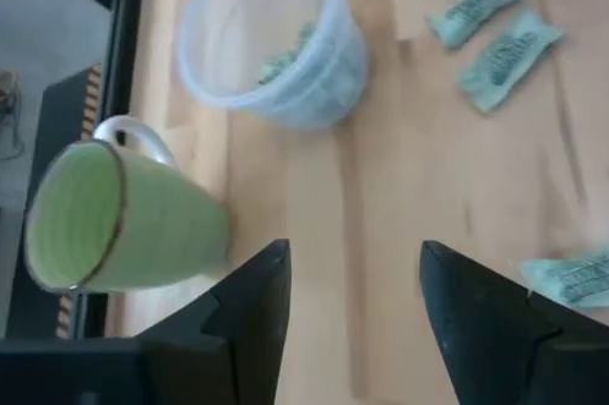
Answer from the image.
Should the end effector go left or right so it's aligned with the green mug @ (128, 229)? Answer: left
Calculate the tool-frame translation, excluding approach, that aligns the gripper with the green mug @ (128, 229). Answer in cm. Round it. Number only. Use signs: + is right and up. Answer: [-11, -3]
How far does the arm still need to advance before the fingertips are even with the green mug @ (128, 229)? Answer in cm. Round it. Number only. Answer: 9
